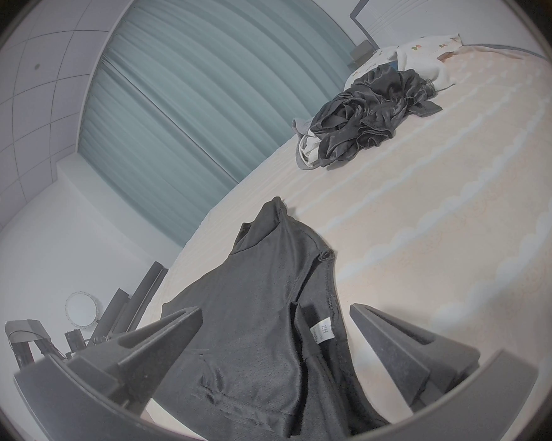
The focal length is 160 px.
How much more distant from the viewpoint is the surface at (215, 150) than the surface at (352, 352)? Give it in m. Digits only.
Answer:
1.46
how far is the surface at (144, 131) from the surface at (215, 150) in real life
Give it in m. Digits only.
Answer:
0.88
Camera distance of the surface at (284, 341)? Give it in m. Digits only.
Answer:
0.13
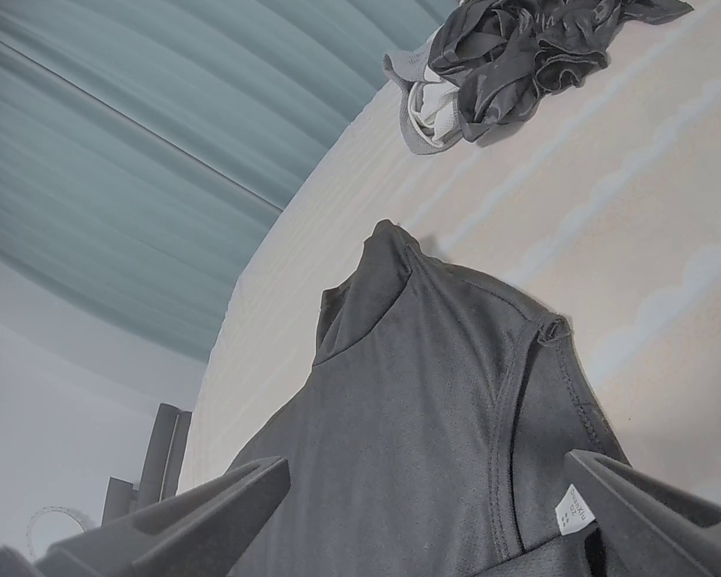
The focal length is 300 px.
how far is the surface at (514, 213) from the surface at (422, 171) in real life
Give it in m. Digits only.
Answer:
0.18
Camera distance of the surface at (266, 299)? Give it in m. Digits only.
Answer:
0.76
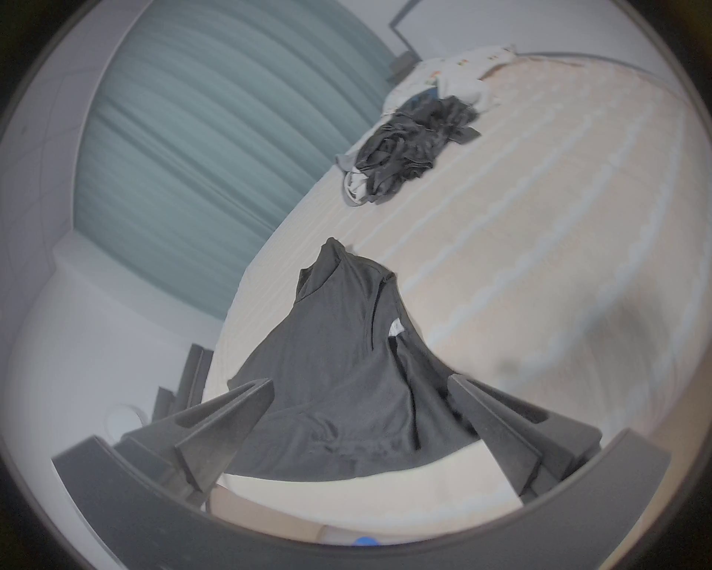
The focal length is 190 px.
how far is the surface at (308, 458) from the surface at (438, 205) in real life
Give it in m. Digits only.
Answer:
0.41
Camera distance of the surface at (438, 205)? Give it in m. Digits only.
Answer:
0.26
